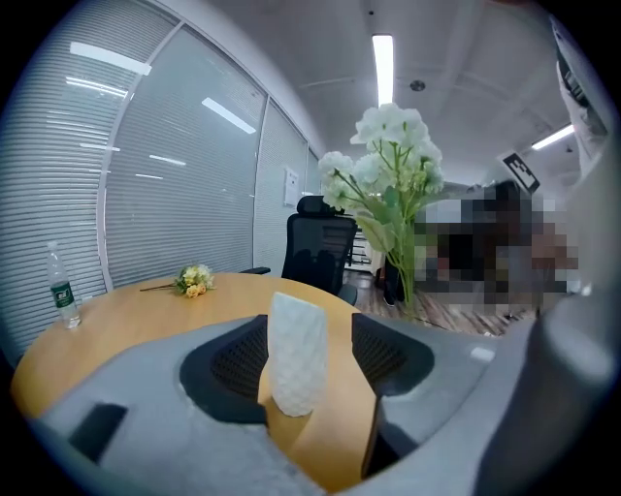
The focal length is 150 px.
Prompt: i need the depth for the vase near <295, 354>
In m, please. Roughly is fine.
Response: 0.12 meters

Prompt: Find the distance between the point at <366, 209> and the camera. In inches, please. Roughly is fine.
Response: 6 inches

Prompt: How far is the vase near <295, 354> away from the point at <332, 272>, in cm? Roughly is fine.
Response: 80 centimeters

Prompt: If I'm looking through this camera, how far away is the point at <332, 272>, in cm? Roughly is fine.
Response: 91 centimeters

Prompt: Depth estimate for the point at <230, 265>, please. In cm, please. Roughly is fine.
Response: 110 centimeters

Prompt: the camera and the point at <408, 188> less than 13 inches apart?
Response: yes

